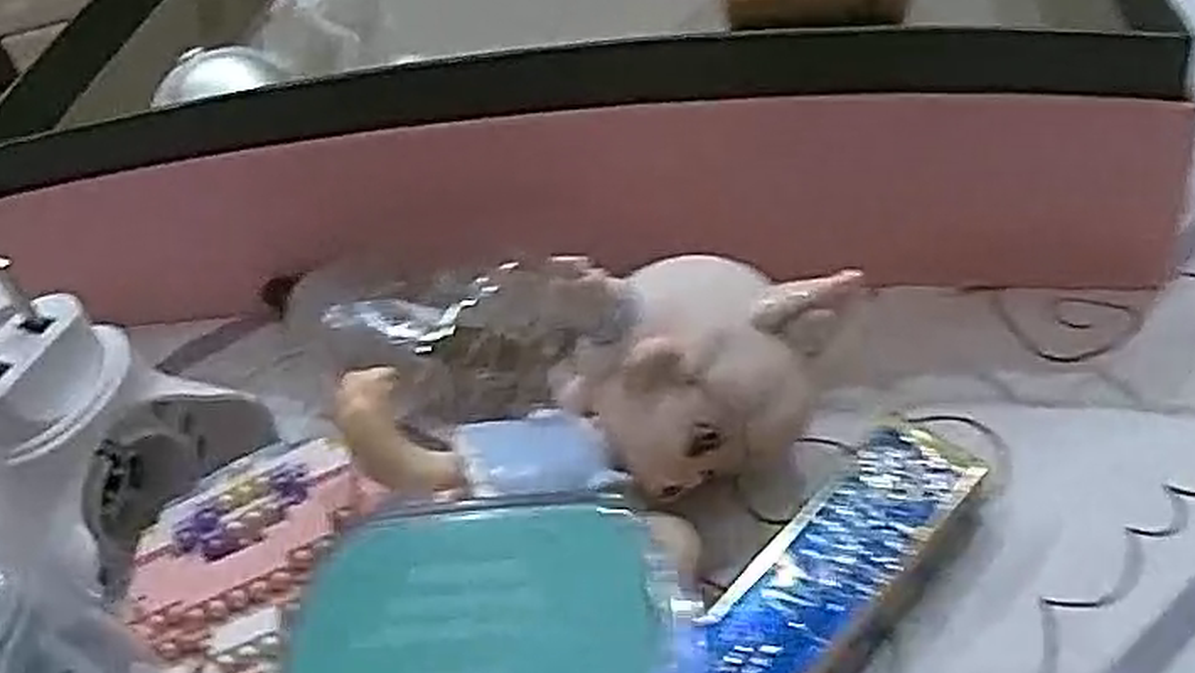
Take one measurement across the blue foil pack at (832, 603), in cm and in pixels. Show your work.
Physical size ≈ 2.3 cm
Endpoints: (765, 545), (879, 643)
Size in pixels = √((879 − 765)² + (643 − 545)²) = 150 px
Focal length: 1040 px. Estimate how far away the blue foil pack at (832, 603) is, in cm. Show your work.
Depth = focal length × physical size / size in pixels = 1040 × 2.3 / 150 = 15.9 cm
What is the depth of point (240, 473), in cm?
18.2
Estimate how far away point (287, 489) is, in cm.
17.5
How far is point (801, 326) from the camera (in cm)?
16.1
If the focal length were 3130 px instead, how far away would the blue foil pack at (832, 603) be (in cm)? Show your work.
Depth = focal length × physical size / size in pixels = 3130 × 2.3 / 150 = 48.0 cm
